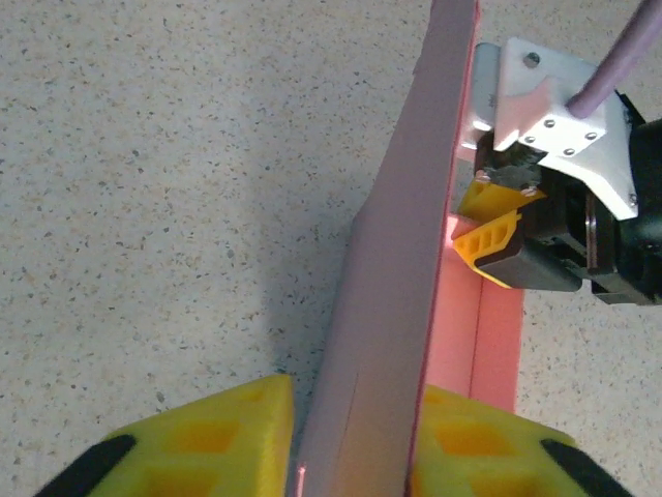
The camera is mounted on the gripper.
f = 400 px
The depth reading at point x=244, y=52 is 28 cm.
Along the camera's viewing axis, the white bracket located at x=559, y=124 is 13 cm out.
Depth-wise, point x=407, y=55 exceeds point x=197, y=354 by 11 cm.
